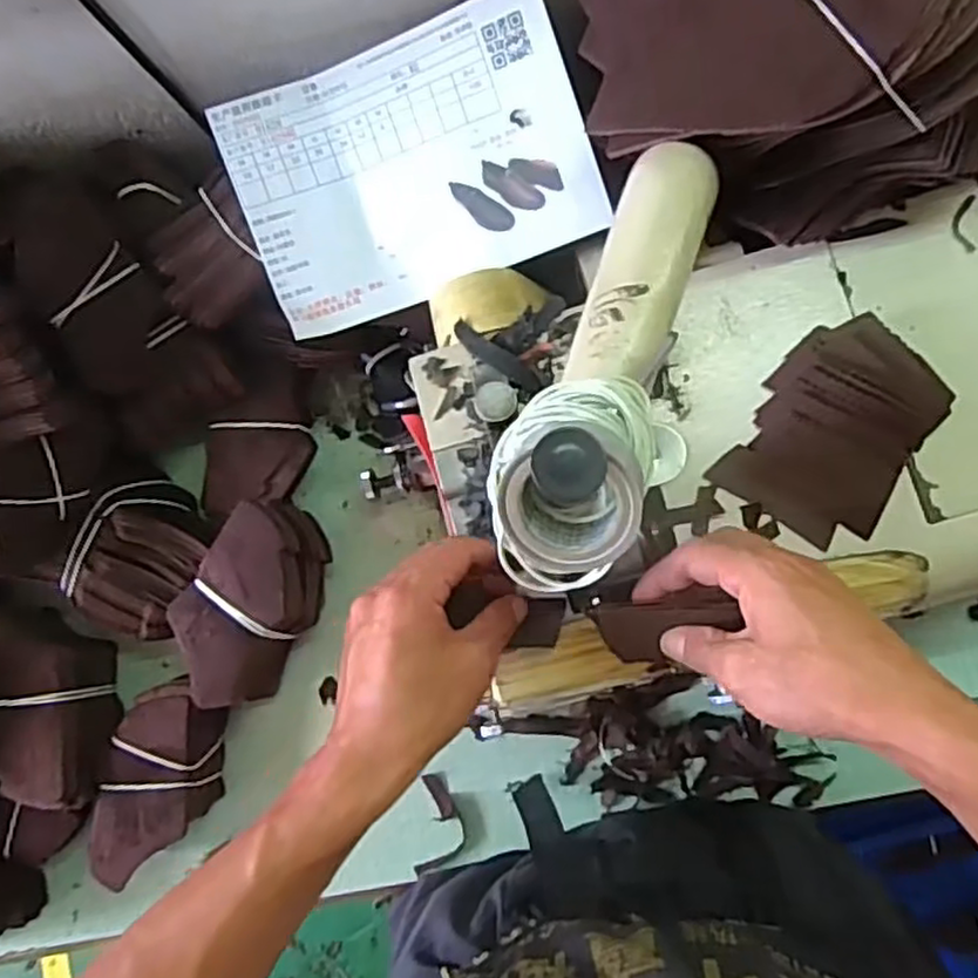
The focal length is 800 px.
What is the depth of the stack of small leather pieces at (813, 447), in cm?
43.6
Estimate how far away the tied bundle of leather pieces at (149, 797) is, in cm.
57.3
